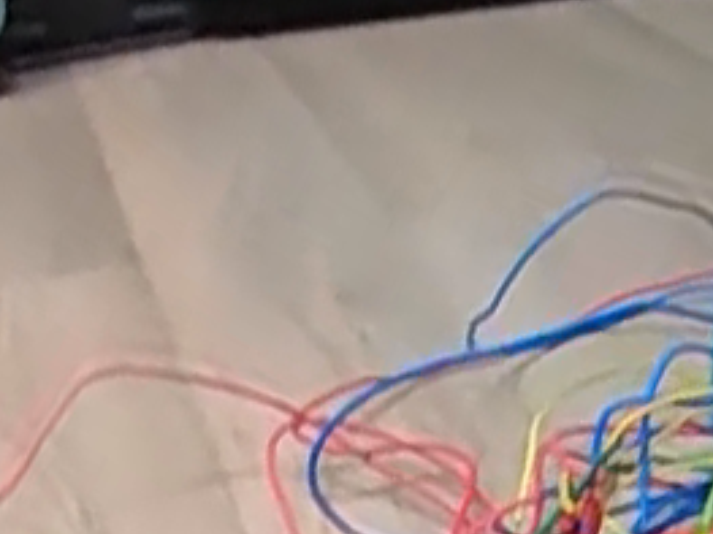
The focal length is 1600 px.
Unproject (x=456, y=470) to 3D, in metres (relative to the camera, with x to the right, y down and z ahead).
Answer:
(0.050, 0.101, 0.792)

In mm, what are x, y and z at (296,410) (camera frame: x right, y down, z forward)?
(-30, 73, 802)

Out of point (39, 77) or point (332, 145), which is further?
point (39, 77)

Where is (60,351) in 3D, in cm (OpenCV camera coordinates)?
(-18.5, 5.3, 99.2)

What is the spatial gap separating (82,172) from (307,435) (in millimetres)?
471

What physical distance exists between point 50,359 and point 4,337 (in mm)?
48

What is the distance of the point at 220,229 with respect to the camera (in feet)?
3.742

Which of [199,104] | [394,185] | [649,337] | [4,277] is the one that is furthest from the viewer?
[199,104]

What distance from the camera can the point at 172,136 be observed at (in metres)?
1.317

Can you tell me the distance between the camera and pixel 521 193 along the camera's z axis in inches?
47.60

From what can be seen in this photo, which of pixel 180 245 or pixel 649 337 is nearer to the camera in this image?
pixel 649 337

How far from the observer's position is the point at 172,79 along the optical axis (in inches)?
56.58

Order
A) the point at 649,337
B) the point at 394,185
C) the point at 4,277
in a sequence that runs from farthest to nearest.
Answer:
the point at 394,185 → the point at 4,277 → the point at 649,337

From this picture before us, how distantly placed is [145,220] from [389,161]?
0.703ft

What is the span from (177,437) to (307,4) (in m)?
0.751

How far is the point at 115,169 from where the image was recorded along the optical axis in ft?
3.981

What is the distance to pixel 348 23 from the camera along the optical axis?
1517 millimetres

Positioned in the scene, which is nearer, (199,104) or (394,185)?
(394,185)

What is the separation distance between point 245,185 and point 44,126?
193 millimetres

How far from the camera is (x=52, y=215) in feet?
3.795

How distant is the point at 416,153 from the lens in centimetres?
125.4

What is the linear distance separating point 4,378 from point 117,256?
152mm

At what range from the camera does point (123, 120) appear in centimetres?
131.1
